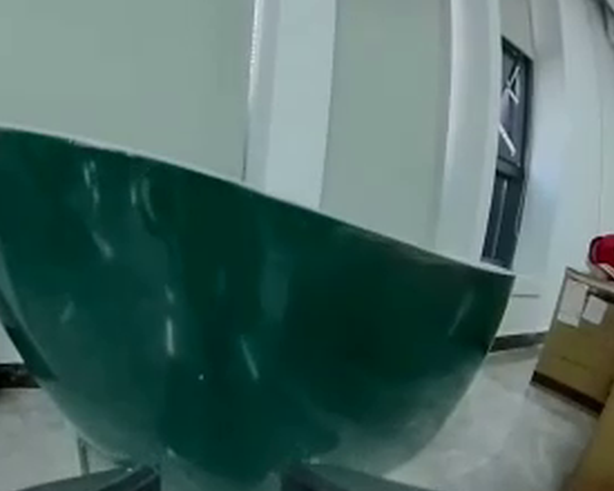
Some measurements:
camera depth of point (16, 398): 674mm
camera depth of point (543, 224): 2067mm
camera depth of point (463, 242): 1596mm
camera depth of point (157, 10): 965mm
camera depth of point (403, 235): 1599mm
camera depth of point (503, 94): 2111mm
